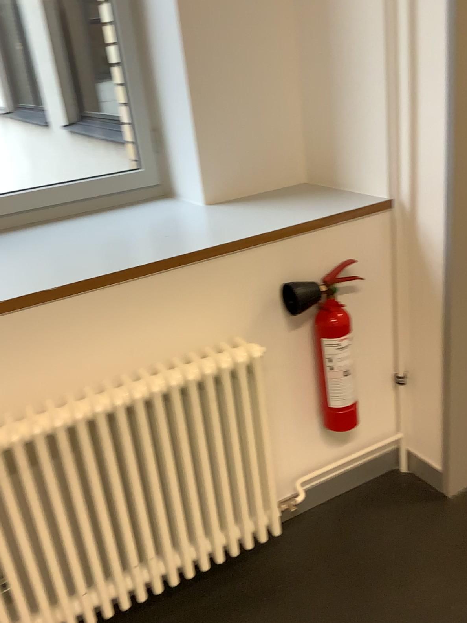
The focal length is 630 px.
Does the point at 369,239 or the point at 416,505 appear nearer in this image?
the point at 369,239

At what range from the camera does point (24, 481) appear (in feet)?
4.89

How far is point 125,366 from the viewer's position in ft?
5.34

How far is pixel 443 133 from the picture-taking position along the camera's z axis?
1656mm

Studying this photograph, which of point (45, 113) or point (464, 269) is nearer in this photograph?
point (464, 269)

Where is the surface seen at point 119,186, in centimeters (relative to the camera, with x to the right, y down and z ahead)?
(-41, -44, 223)

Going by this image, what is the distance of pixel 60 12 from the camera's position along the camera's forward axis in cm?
442

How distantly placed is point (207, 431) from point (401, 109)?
3.43 ft

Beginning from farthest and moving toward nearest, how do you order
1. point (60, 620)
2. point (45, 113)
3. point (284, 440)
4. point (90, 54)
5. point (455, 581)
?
point (45, 113), point (90, 54), point (284, 440), point (455, 581), point (60, 620)

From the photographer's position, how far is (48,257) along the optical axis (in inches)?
67.2

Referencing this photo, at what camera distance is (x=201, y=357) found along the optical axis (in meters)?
1.60

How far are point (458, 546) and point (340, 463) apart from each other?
1.44ft

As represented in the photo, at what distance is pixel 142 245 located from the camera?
67.0 inches

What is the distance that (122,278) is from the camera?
154 centimetres

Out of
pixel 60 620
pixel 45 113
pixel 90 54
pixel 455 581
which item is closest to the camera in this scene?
pixel 60 620

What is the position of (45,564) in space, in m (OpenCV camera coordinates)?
(-0.47, 0.63, 1.58)

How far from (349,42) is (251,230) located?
0.68 m

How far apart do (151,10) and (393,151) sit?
0.94 m

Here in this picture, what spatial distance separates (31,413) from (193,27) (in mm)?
1227

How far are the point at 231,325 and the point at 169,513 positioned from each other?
53 centimetres

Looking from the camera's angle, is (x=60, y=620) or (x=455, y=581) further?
(x=455, y=581)

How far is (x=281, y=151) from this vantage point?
85.4 inches

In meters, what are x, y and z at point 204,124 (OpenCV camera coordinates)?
(-0.09, -0.60, 2.01)
